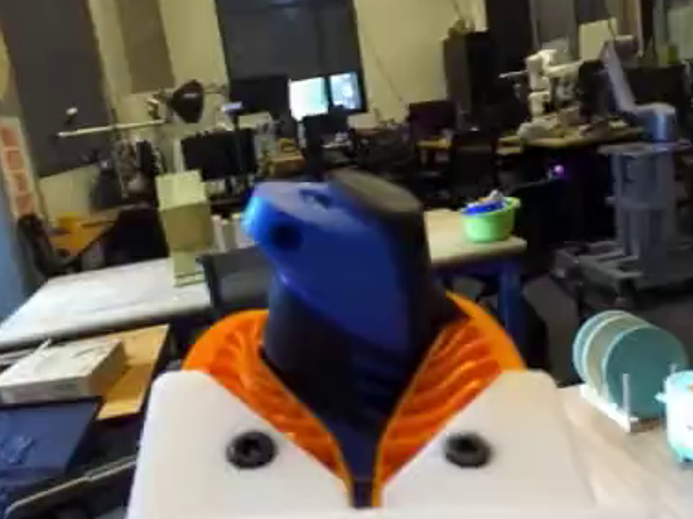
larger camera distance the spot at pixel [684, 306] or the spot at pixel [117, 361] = The spot at pixel [684, 306]
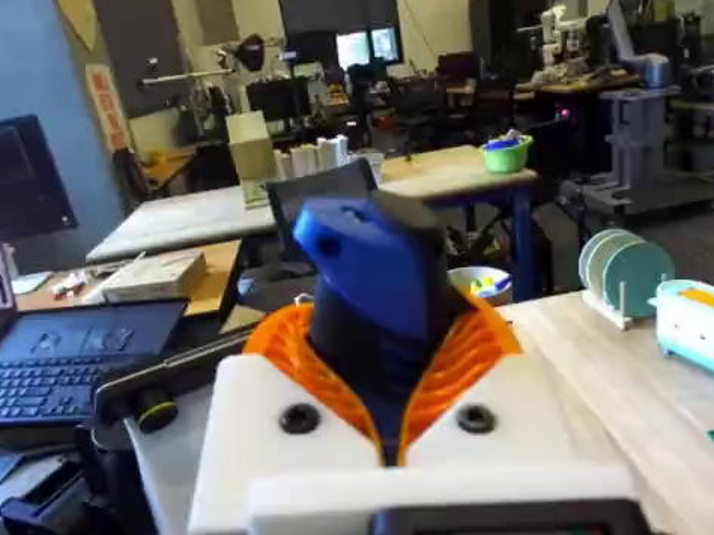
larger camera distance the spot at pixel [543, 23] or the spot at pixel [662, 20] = The spot at pixel [543, 23]
